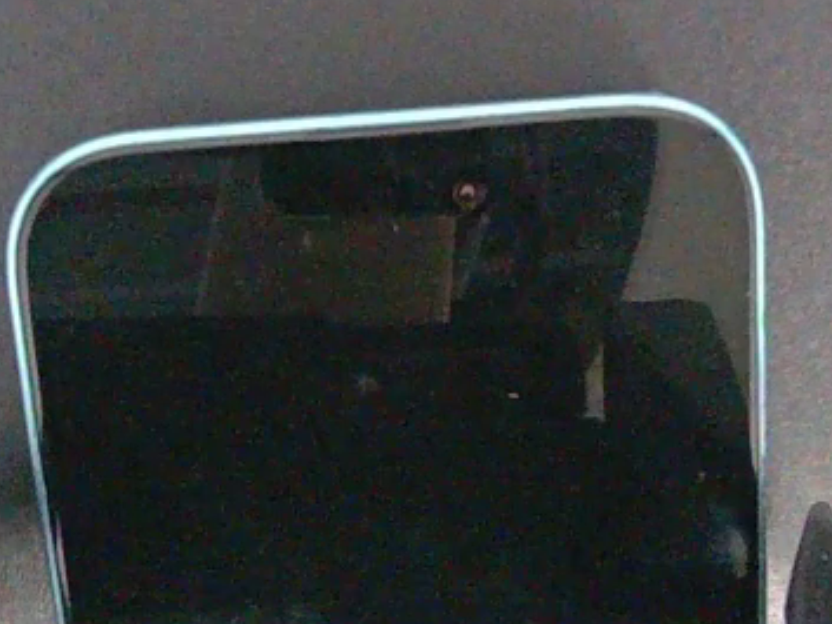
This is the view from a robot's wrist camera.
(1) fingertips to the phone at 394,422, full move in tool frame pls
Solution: Right 0.1 centimetres, up 1.5 centimetres, forward 0.5 centimetres
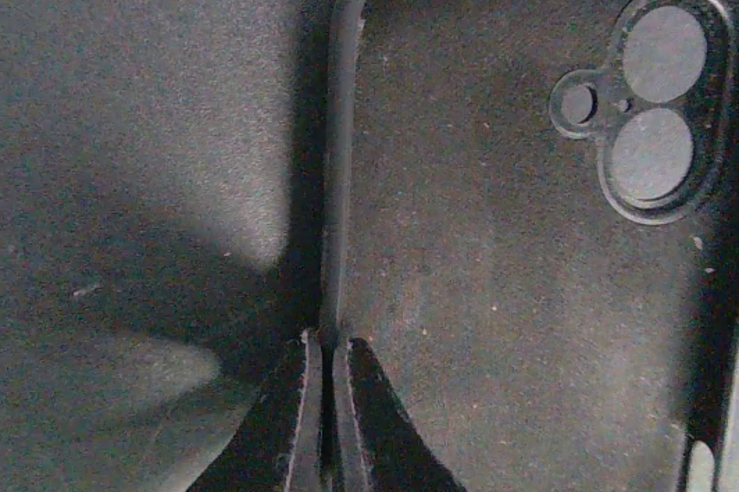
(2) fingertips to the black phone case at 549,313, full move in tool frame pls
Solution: Right 4.4 centimetres, up 0.1 centimetres, forward 1.4 centimetres
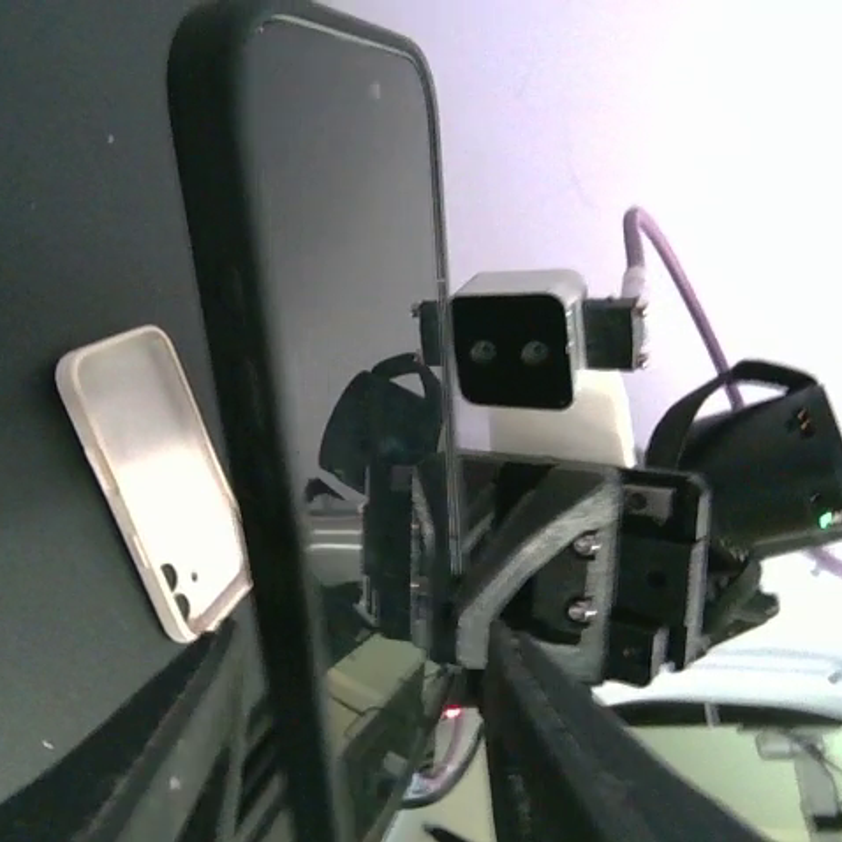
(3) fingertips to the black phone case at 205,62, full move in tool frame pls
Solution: Left 2.0 centimetres, up 7.5 centimetres, forward 2.6 centimetres
